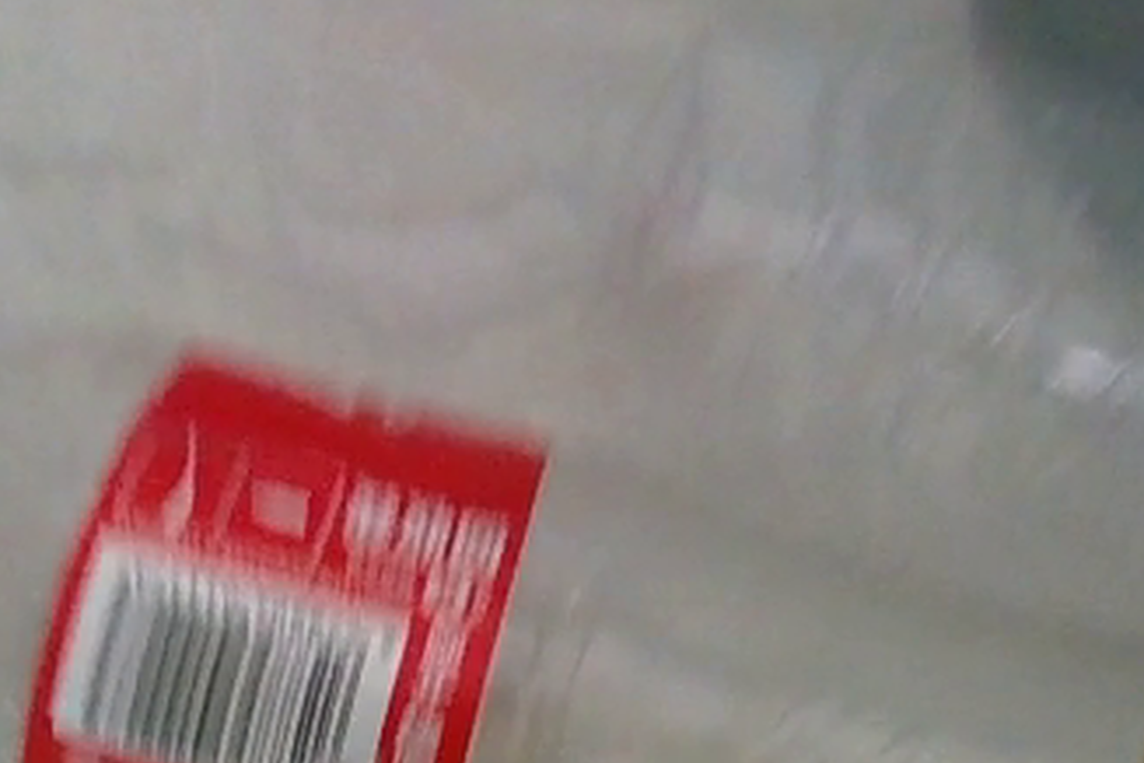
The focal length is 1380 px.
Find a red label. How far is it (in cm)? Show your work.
Position in the image: (267, 663)
Edge pixels: (60, 598), (477, 707)
Size in the image = √((477 - 60)² + (707 - 598)²) = 431 px
Actual size ≈ 4.4 cm
Depth = focal length · actual size / size in the image = 1380 · 4.4 / 431 = 14.1 cm
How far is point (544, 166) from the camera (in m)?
0.259
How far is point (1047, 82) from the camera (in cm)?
26.3
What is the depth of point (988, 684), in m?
0.200
